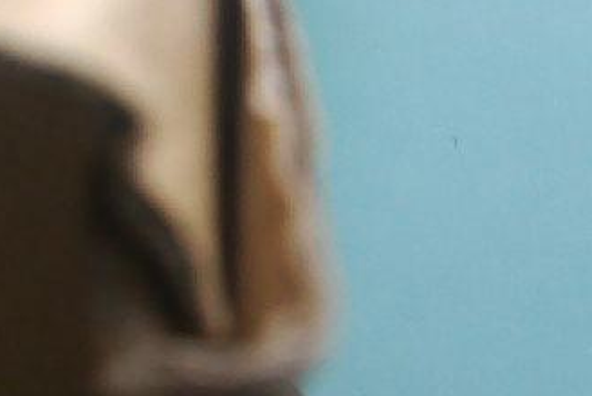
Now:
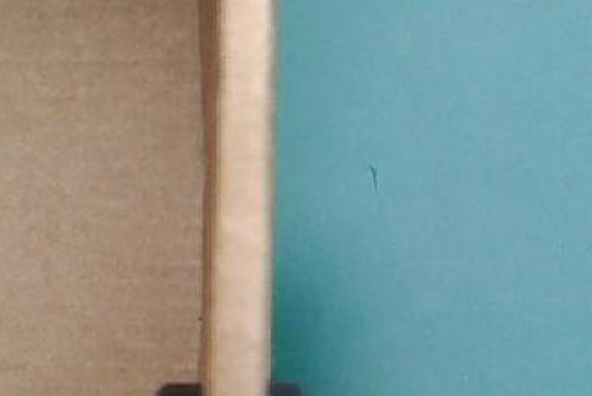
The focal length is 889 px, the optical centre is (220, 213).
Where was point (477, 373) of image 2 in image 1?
[580, 309]
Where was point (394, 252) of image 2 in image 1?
[468, 186]
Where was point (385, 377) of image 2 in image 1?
[472, 314]
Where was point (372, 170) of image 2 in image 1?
[434, 109]
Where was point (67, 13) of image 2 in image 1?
out of view
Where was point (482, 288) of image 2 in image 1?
[573, 221]
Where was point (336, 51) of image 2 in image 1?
[384, 0]
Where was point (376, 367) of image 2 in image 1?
[460, 305]
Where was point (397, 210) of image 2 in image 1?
[467, 146]
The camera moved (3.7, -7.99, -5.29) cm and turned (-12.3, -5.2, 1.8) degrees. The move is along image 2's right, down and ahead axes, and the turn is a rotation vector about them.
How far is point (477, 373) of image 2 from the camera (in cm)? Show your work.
Match in image 1: (580, 309)
Lens distortion: small
Corrected for the turn = (580, 309) rotated by (12.3, 5.2, -1.8) degrees = (678, 104)
Parallax in y = 104 - 373 = -269 px
Pixels from centre = 104 - 213 = -109 px
Depth = (focal length · move down - pixels from centre · move ahead) / parallax = (889 · (-7.99) - (-109) · (-5.29)) / (-269) = (-7103.11 - 576.61) / (-269) = -7679.72 / (-269) = 28.5 cm
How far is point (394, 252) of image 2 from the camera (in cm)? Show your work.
Match in image 1: (468, 186)
Lens distortion: small
Corrected for the turn = (468, 186) rotated by (12.3, 5.2, -1.8) degrees = (563, -23)
Parallax in y = -23 - 252 = -275 px
Pixels from centre = -23 - 213 = -236 px
Depth = (focal length · move down - pixels from centre · move ahead) / parallax = (889 · (-7.99) - (-236) · (-5.29)) / (-275) = (-7103.11 - 1248.44) / (-275) = -8351.55 / (-275) = 30.4 cm
